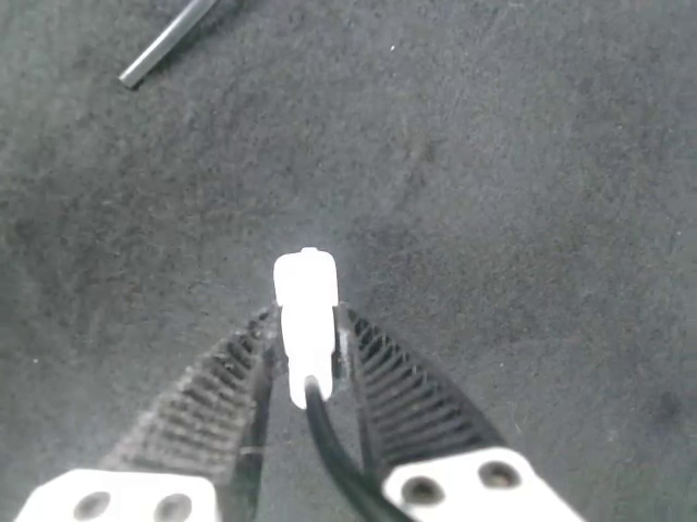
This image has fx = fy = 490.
The image puts the small white plug located at [304, 288] at a depth of 12.5cm.
The image puts point [185, 173] at a depth of 14.3cm.
The image puts point [53, 373] at a depth of 15.0cm.
The image puts the black cloth located at [522, 163] at a depth of 15.3cm.
The image puts point [82, 365] at a depth of 15.1cm.
The image puts point [195, 261] at a depth of 14.8cm.
